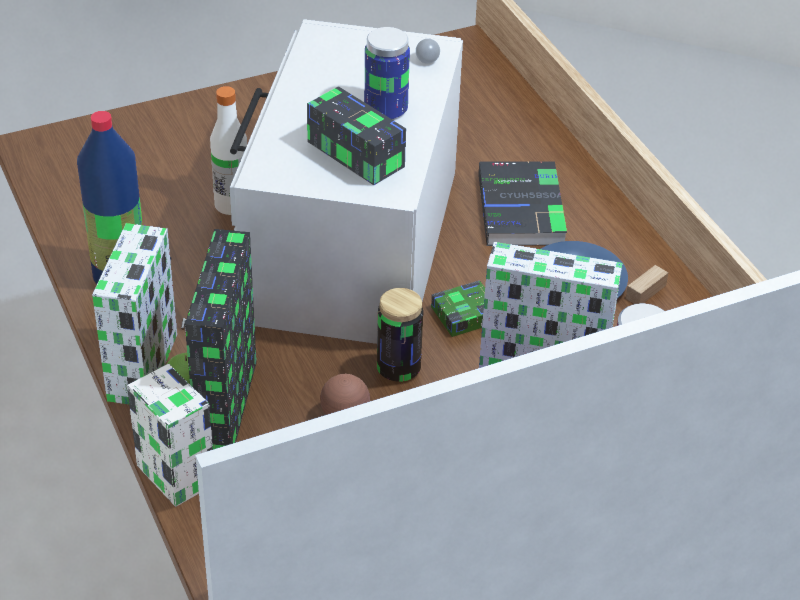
distance camera to the jar at [399, 334] (metres):
2.40
the jar at [399, 334] to the book at [521, 203] dist (metres):
0.46
sensor-to-box at [460, 307] distance (metres):
2.56
